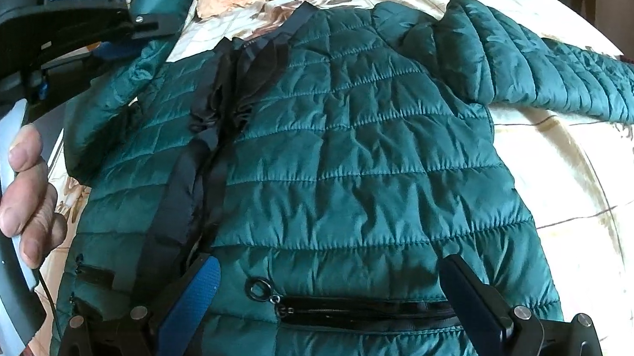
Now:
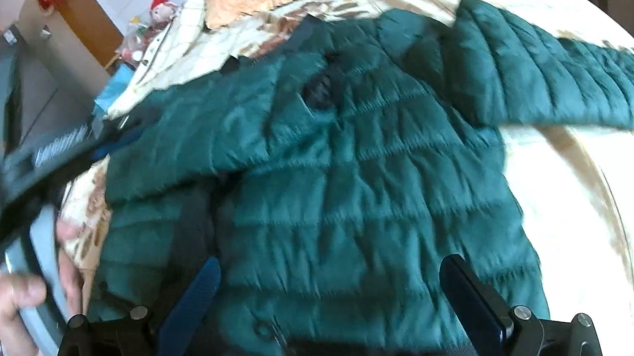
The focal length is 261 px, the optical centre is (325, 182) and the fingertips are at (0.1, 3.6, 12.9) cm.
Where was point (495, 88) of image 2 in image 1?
[485, 70]
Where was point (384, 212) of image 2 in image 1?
[382, 170]
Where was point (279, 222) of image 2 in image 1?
[275, 180]
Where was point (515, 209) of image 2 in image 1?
[507, 173]
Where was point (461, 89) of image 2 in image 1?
[453, 68]
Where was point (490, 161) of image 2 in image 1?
[481, 131]
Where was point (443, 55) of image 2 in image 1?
[436, 40]
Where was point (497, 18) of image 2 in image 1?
[487, 13]
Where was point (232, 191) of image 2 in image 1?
[226, 153]
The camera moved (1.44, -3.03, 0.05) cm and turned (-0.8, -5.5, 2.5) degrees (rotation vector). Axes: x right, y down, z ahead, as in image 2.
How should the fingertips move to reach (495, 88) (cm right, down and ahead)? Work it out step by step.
Same point in image 1: (485, 70)
Lens distortion: too large to triangulate
Depth ~ 14.9 cm
Right of the camera ~ 12.1 cm
Down from the camera ~ -6.7 cm
Offset = (right, down, depth) - fingertips = (12.1, -6.7, 14.9) - (0.1, 3.6, 12.9) = (12.0, -10.3, 2.0) cm
Is that point where the fingertips would close? no
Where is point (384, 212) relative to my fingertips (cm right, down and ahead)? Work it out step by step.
Same point in image 1: (382, 170)
Lens distortion: small
Corrected for the turn = (382, 170) rotated by (0.8, 5.5, -2.5) degrees = (408, 163)
Parallax in y = 163 - 212 = -49 px
Pixels from centre = 163 - 182 = -19 px
Depth = (focal length * move down - pixels from centre * move ahead) / parallax = (261 * (-3.03) - (-19) * 0.05) / (-49) = (-790.83 - (-0.95)) / (-49) = -789.88 / (-49) = 16.1 cm
Right of the camera = (x - centre x) * depth / focal length = (384 - 325) * 16.1 / 261 = 3.6 cm
Down from the camera = (y - centre y) * depth / focal length = (212 - 182) * 16.1 / 261 = 1.9 cm
Offset = (right, down, depth) - fingertips = (3.6, 1.9, 16.1) - (0.1, 3.6, 12.9) = (3.5, -1.7, 3.2) cm
Is that point where the fingertips would close? no
